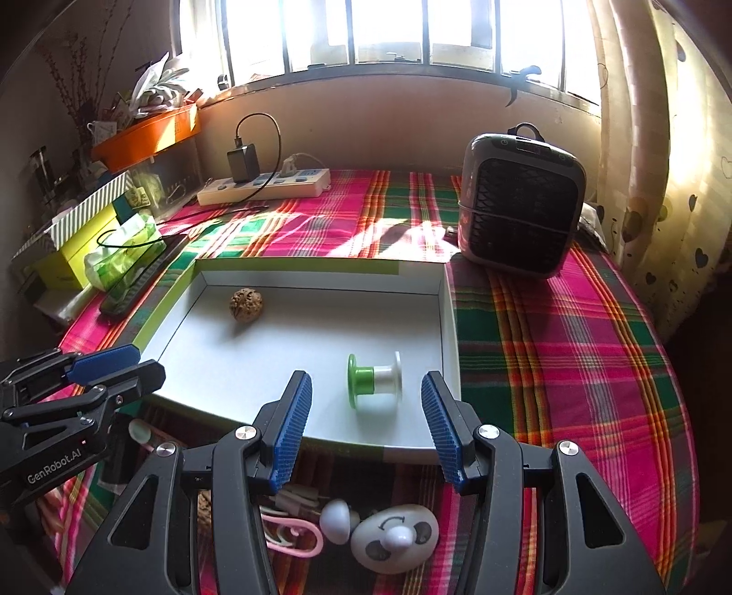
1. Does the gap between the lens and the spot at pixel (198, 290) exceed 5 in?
Yes
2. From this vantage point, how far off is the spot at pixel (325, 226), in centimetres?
33.1 cm or so.
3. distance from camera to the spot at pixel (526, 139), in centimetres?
Somewhere near 18.1 cm.
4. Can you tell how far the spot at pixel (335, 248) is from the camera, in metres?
I'd say 0.300 m.
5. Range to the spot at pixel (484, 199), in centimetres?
Its depth is about 21.6 cm.
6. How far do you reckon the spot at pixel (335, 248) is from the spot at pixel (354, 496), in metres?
That's roughly 0.239 m.
